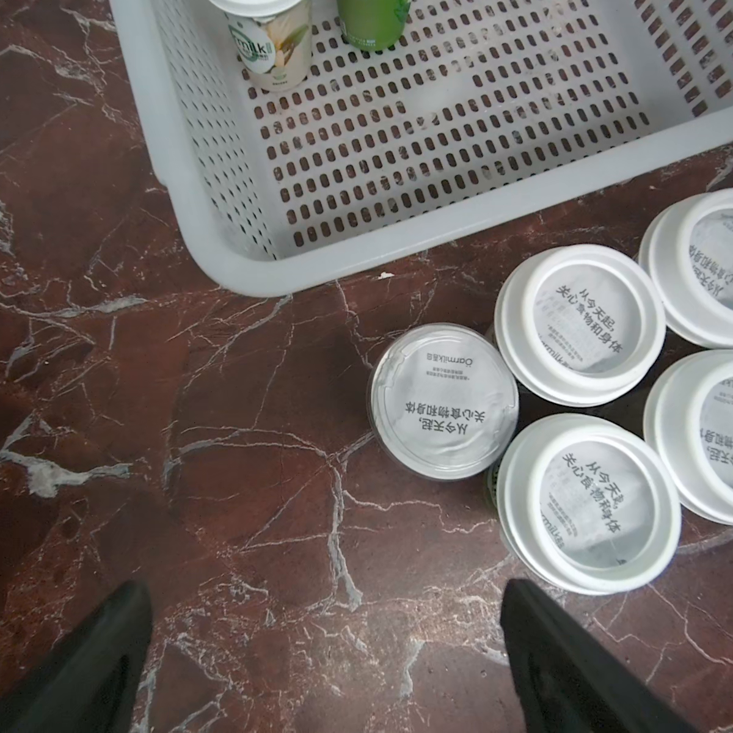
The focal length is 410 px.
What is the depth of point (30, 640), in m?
0.245
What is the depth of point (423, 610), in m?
0.239
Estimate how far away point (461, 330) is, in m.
0.207
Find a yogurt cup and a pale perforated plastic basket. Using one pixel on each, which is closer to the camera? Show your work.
Yogurt cup: pixel (441, 395), depth ≈ 20.5 cm
Pale perforated plastic basket: pixel (523, 102), depth ≈ 28.5 cm
Depths: 20.5 < 28.5
Closer to the camera: yogurt cup
